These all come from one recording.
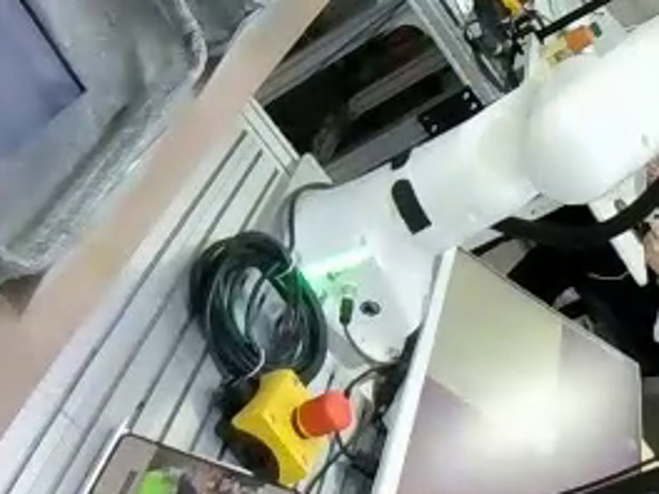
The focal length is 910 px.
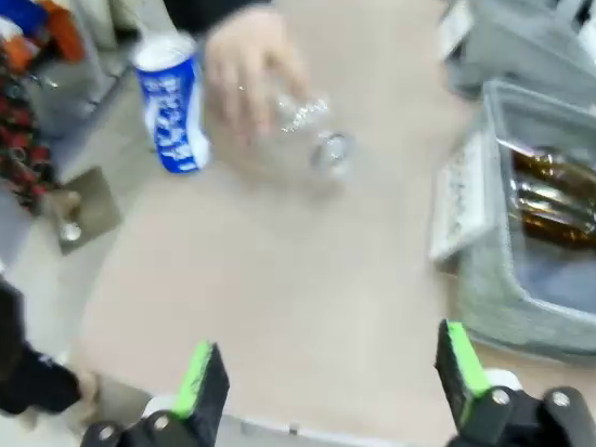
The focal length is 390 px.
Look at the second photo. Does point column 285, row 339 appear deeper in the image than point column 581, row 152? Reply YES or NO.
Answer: NO
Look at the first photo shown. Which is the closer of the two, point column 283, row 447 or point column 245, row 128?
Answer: Point column 283, row 447
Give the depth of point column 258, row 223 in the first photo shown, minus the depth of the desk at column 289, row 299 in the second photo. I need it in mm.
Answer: 659 mm
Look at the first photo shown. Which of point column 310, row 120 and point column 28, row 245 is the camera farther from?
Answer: Point column 310, row 120
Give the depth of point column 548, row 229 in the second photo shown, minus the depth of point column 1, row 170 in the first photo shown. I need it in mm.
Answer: -194 mm
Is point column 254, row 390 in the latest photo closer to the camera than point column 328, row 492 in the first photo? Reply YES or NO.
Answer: YES
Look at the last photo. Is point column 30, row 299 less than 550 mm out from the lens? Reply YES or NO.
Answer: NO
